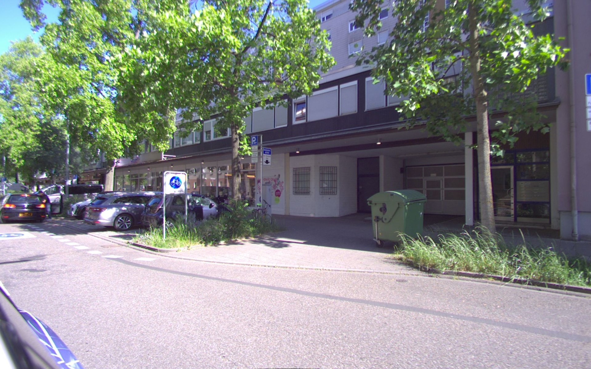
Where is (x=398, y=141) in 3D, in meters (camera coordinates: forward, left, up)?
(13.24, -4.64, 1.77)

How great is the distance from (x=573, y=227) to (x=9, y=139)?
156 feet

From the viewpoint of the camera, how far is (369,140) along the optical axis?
1328 cm

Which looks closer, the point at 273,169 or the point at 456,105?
the point at 456,105

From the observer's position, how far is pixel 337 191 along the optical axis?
16363 mm

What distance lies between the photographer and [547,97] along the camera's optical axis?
1000 centimetres

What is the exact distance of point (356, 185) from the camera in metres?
17.7

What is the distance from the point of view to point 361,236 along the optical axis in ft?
32.0

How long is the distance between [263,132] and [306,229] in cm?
917

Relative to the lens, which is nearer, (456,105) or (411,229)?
(411,229)

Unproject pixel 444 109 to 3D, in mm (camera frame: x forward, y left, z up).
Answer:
(8614, -4299, 2016)

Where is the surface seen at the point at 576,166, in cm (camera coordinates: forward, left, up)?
(792, -738, 42)

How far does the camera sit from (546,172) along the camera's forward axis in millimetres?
10489

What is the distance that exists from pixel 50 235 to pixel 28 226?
15.2 feet

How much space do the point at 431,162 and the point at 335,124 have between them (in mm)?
6189

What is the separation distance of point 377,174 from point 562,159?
9.04m

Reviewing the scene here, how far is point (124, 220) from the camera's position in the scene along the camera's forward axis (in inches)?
473

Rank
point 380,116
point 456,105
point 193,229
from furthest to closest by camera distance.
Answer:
point 380,116, point 193,229, point 456,105

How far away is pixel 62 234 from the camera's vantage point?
37.7 ft

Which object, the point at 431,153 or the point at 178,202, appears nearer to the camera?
the point at 178,202

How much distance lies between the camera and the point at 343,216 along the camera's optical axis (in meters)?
16.7

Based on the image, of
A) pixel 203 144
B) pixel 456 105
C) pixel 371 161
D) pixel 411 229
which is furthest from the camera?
pixel 203 144

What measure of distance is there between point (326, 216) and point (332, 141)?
4.53 m
